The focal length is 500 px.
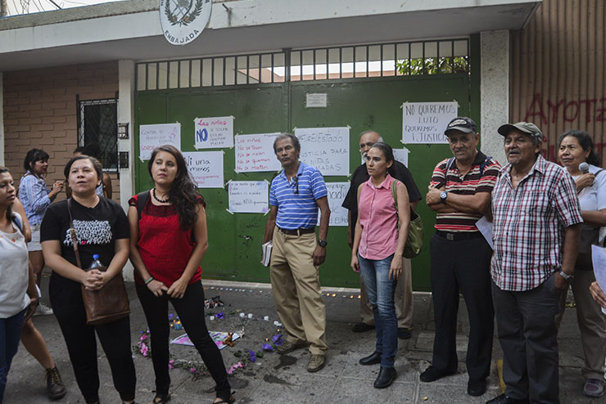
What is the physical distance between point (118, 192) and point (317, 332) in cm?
473

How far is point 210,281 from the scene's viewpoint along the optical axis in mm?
7433

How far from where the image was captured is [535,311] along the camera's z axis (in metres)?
3.07

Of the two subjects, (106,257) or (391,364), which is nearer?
(106,257)

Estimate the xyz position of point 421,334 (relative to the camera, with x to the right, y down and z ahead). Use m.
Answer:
(1.19, 1.33, 4.97)

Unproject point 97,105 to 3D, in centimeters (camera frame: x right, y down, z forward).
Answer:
(-324, -153, 779)

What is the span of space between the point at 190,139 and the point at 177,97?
658 millimetres

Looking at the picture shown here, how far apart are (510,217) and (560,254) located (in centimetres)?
37

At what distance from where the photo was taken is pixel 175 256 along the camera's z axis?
3.33 metres

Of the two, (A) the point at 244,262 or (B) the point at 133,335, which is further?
(A) the point at 244,262

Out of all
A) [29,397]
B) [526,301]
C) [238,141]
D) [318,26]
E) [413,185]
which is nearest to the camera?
[526,301]

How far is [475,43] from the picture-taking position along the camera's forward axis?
237 inches

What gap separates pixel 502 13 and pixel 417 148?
1.81 m

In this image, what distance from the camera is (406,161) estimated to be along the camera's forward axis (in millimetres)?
6356

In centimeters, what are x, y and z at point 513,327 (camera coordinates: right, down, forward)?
(139, 83, 328)

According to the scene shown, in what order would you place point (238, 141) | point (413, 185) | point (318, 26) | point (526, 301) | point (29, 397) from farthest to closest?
1. point (238, 141)
2. point (318, 26)
3. point (413, 185)
4. point (29, 397)
5. point (526, 301)

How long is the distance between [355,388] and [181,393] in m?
1.34

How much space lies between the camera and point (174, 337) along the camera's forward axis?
5086mm

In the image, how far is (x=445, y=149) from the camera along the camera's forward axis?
6203 mm

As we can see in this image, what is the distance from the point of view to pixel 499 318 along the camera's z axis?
331cm

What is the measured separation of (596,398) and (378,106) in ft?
13.5

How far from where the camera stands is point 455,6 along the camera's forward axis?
5074mm

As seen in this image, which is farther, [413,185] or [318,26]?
[318,26]
